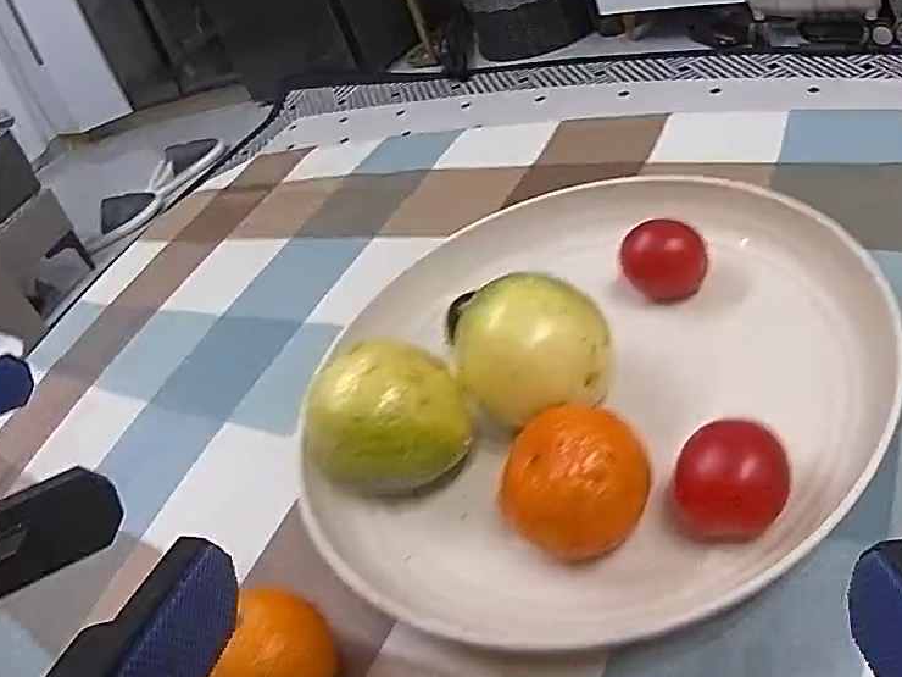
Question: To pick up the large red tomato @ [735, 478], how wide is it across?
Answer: 1.2 in

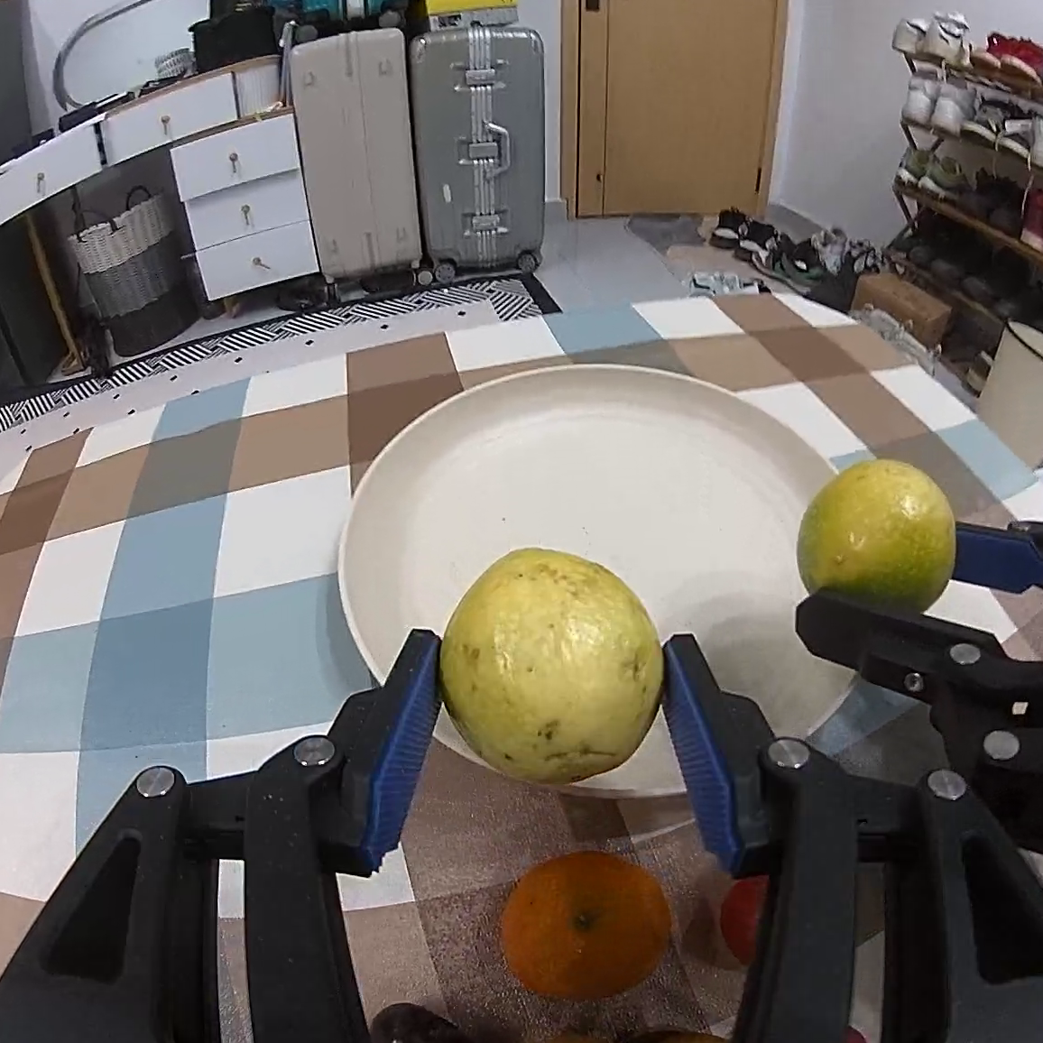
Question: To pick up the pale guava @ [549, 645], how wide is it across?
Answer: 1.8 in

